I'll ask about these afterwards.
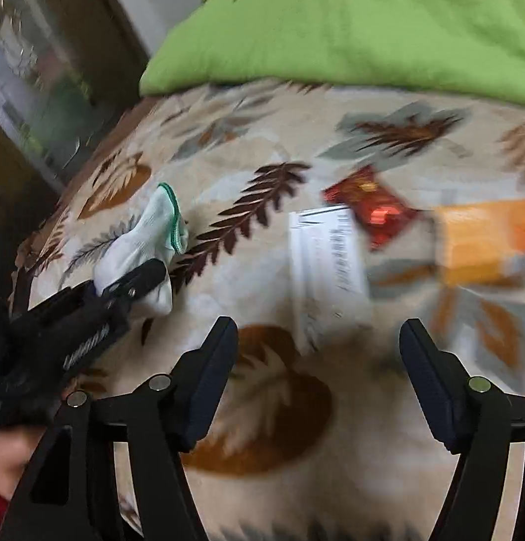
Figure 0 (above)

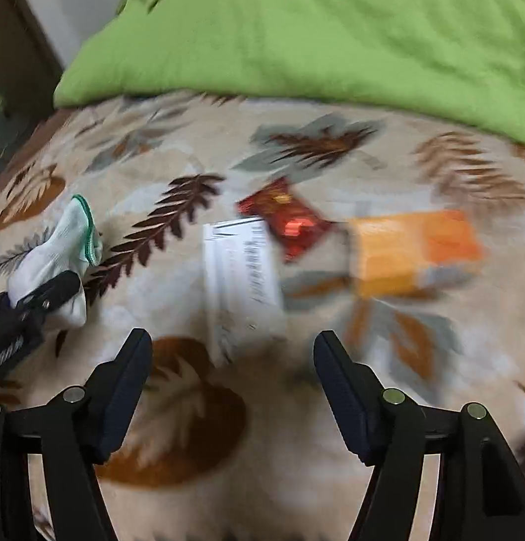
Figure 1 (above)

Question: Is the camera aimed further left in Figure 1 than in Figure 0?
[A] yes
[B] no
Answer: B

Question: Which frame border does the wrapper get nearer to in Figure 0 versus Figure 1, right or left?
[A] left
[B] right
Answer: B

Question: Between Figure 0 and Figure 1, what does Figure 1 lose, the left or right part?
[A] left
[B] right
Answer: A

